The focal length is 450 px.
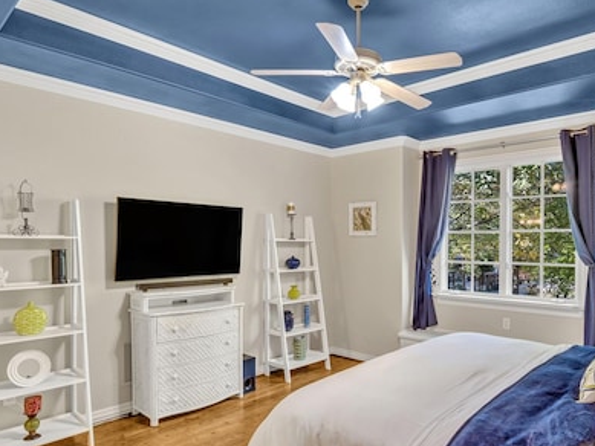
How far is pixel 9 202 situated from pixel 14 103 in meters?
0.65

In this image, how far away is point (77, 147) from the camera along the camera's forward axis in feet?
11.2

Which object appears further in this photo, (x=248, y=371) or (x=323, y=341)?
(x=323, y=341)

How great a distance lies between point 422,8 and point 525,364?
6.73 feet

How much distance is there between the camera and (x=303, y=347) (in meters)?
4.63

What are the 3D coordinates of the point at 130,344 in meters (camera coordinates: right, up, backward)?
(-1.29, -0.96, -3.61)

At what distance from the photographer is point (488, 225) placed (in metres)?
4.48

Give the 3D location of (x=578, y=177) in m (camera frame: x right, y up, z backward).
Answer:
(2.43, 0.39, -3.70)

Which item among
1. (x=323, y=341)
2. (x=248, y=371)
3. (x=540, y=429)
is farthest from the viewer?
(x=323, y=341)

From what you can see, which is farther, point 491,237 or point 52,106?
point 491,237

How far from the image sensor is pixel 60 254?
3.14m

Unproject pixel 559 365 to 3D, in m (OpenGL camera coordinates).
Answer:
(1.34, -0.73, -2.16)

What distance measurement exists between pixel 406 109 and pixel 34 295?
318 centimetres

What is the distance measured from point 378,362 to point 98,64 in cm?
255

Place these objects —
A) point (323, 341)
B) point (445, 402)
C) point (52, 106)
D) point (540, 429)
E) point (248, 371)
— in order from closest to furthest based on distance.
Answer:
point (540, 429)
point (445, 402)
point (52, 106)
point (248, 371)
point (323, 341)

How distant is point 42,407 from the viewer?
124 inches

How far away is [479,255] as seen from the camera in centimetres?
453

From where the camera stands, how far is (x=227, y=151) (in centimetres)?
433

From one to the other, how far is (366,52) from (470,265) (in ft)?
9.95

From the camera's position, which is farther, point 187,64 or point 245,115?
point 245,115

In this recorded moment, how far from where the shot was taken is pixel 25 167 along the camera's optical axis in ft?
10.4

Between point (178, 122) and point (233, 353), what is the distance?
2018 mm

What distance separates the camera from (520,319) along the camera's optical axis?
4061 millimetres
